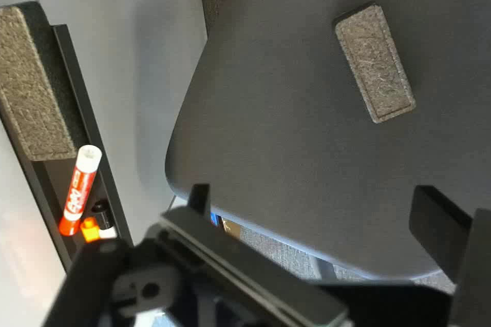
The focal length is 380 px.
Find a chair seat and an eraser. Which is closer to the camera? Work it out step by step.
Chair seat: pixel (281, 111), depth ≈ 48.3 cm
Eraser: pixel (375, 62), depth ≈ 43.3 cm
Compare the depths: 43.3 < 48.3
Closer to the camera: eraser
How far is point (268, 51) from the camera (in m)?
0.455
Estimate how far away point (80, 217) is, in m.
0.400
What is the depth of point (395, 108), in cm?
45.5
